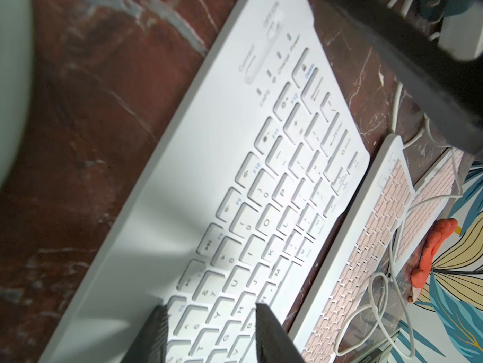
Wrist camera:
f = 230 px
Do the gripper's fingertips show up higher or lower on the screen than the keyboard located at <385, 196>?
Lower
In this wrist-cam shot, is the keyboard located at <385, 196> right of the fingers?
Yes
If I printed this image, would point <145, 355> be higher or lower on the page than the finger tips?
Lower
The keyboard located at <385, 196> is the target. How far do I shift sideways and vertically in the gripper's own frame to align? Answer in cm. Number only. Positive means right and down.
16.6, 2.3
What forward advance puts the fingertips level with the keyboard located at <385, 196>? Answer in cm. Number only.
12.9
